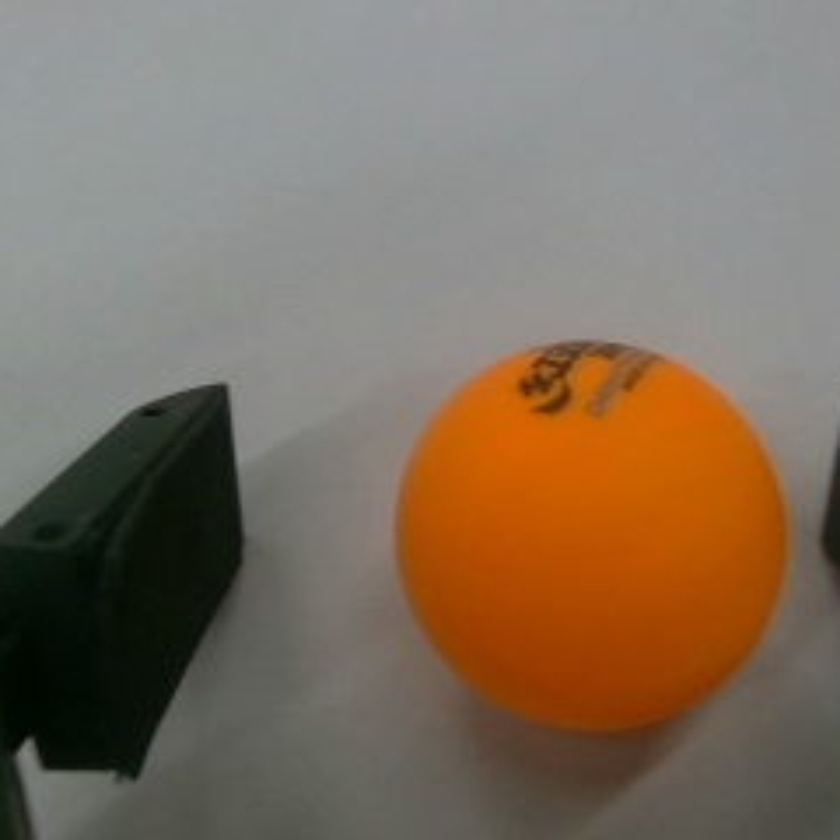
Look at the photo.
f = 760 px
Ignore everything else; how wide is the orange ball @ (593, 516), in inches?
Around 1.5 in
